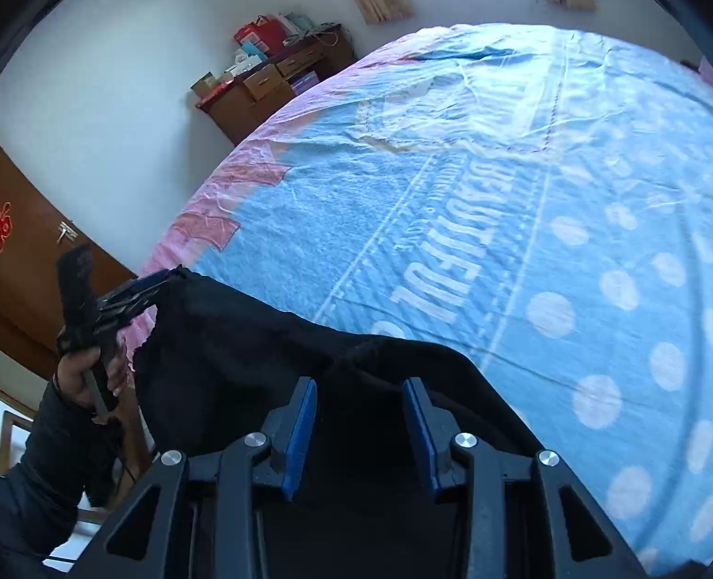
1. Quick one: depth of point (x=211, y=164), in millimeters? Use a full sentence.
From the viewpoint of this photo, point (x=211, y=164) is 1813 millimeters away.
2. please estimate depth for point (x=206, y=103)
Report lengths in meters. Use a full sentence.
The camera is separated from point (x=206, y=103) by 1.475 meters.
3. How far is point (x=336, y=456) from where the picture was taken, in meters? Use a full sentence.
In camera coordinates, point (x=336, y=456) has a depth of 0.135 meters.
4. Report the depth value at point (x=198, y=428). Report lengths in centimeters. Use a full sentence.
Along the camera's viewing axis, point (x=198, y=428) is 17.5 centimeters out.
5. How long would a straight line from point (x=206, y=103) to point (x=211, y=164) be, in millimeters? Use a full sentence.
Point (x=206, y=103) and point (x=211, y=164) sit about 492 millimeters from each other.
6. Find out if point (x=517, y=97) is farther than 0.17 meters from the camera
yes
